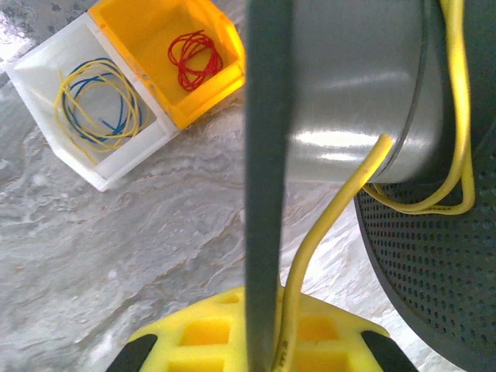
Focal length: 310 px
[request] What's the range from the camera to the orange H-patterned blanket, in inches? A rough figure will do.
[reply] not in view
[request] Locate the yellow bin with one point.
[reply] (210, 101)
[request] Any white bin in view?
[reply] yes
